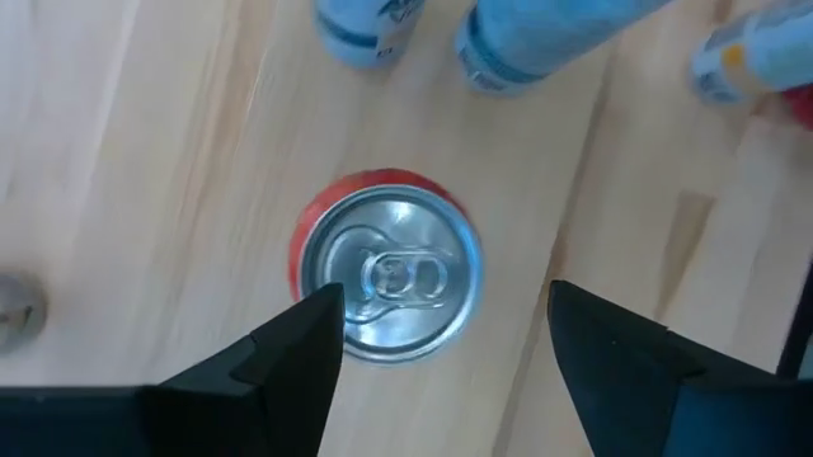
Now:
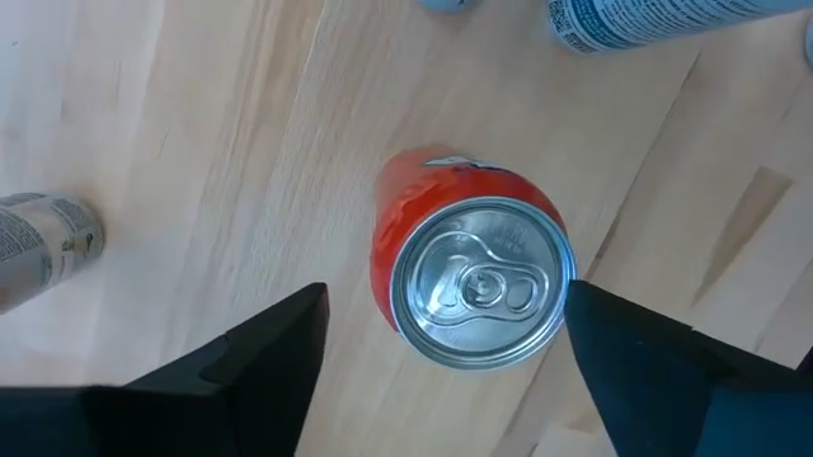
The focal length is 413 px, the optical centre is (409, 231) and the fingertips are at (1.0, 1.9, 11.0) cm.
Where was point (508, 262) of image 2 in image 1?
[412, 247]
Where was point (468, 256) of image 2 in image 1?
[373, 247]
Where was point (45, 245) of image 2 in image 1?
out of view
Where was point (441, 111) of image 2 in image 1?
[371, 155]
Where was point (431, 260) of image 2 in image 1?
[337, 254]
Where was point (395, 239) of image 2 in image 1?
[301, 239]
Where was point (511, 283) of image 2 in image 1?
[418, 268]
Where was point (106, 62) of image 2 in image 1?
[58, 138]
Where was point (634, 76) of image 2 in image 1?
[546, 111]
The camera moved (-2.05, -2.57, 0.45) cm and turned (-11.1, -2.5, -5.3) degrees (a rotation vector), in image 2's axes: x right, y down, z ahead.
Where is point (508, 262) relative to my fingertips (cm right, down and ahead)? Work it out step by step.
Match in image 1: (412, 247)
Lens distortion: small
Without the rotation = (412, 247) rotated by (11.1, 2.5, 5.3) degrees = (432, 168)
Shift in y = 168 - 262 = -94 px
Pixels from centre = 168 - 231 = -63 px
Depth = (focal length × move down - pixels from centre × move ahead) / shift = (413 × (-2.57) - (-63) × 0.45) / (-94) = (-1061.41 - (-28.35)) / (-94) = -1033.06 / (-94) = 11.0 cm
Right of the camera = (x - centre x) × depth / focal length = (508 - 409) × 11.0 / 413 = 2.6 cm
Down from the camera = (y - centre y) × depth / focal length = (262 - 231) × 11.0 / 413 = 0.8 cm
From the fingertips = (right, down, depth) - fingertips = (2.6, 0.8, 11.0) - (1.0, 1.9, 11.0) = (1.6, -1.1, 0.0) cm
Between the fingers? maybe
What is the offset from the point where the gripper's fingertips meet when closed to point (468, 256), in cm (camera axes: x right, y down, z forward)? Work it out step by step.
Match in image 1: (373, 247)
Lens distortion: small
Without the rotation = (373, 247) rotated by (11.1, 2.5, 5.3) degrees = (393, 164)
Shift in y = 164 - 256 = -92 px
Pixels from centre = 164 - 231 = -67 px
Depth = (focal length × move down - pixels from centre × move ahead) / shift = (413 × (-2.57) - (-67) × 0.45) / (-92) = (-1061.41 - (-30.15)) / (-92) = -1031.26 / (-92) = 11.2 cm
Right of the camera = (x - centre x) × depth / focal length = (468 - 409) × 11.2 / 413 = 1.6 cm
Down from the camera = (y - centre y) × depth / focal length = (256 - 231) × 11.2 / 413 = 0.7 cm
From the fingertips = (right, down, depth) - fingertips = (1.6, 0.7, 11.2) - (1.0, 1.9, 11.0) = (0.6, -1.2, 0.2) cm
Between the fingers? maybe
